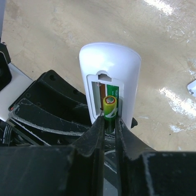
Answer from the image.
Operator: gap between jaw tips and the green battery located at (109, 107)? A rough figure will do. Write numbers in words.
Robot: Three centimetres
